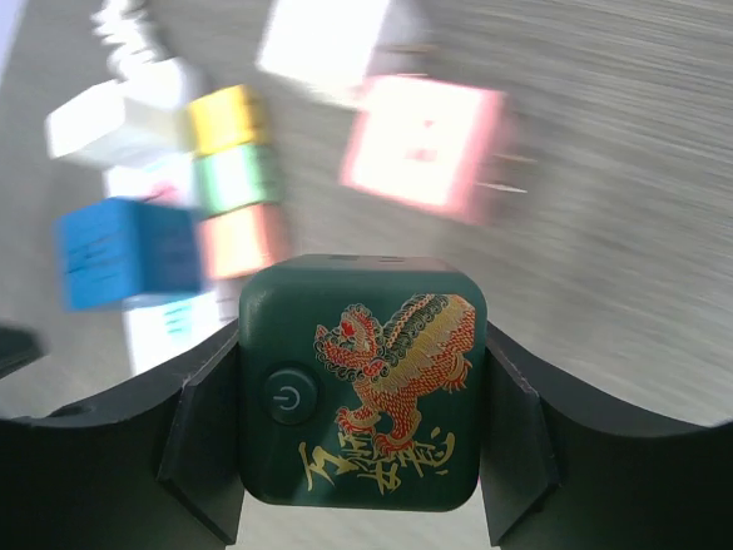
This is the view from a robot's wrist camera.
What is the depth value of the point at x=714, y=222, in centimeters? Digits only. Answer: 23.2
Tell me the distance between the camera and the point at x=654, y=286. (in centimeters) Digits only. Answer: 24.2
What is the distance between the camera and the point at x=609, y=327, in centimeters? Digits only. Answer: 25.0
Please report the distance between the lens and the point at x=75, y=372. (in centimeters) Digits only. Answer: 42.3
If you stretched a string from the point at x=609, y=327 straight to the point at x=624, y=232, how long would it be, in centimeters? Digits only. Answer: 5.0
